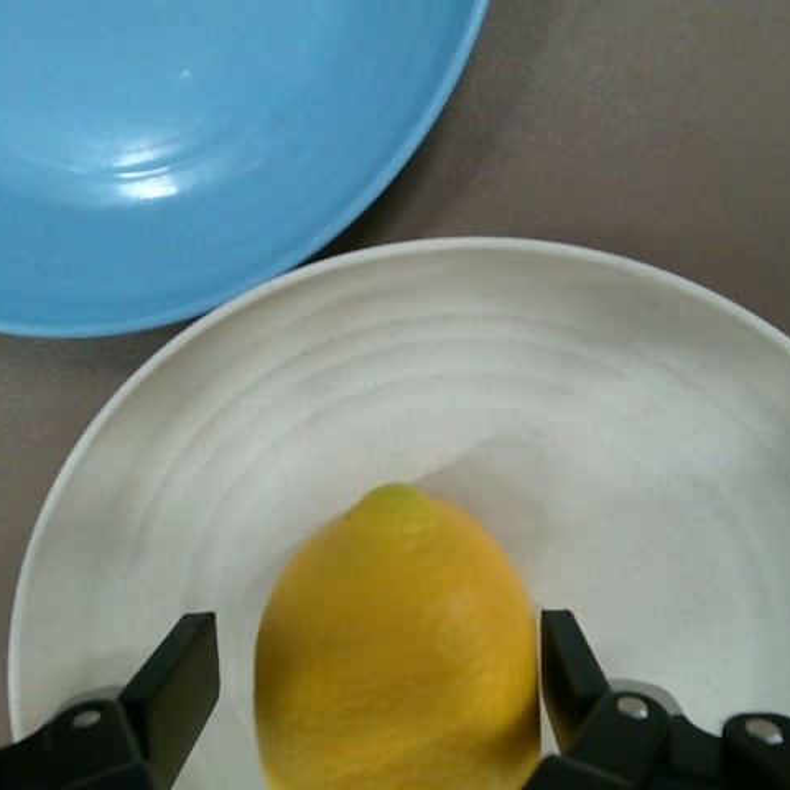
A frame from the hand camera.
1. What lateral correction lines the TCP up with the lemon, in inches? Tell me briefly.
0.2 inches to the right or so.
